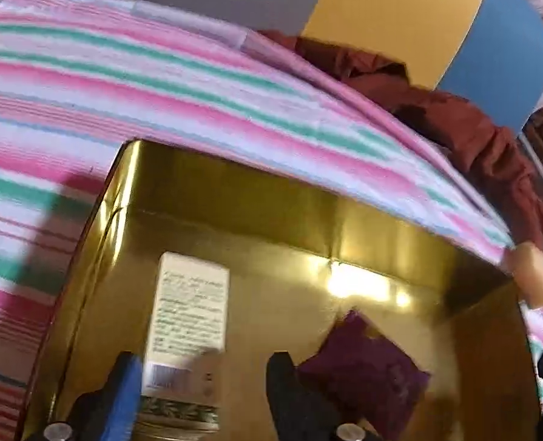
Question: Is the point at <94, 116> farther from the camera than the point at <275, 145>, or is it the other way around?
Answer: The point at <275, 145> is further.

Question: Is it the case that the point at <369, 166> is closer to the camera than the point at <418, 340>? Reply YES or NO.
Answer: NO

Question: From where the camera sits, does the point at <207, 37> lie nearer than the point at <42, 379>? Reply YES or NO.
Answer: NO

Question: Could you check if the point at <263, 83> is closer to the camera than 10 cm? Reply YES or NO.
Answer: NO

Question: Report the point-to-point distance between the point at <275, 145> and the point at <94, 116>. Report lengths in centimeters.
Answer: They're about 13 cm apart.

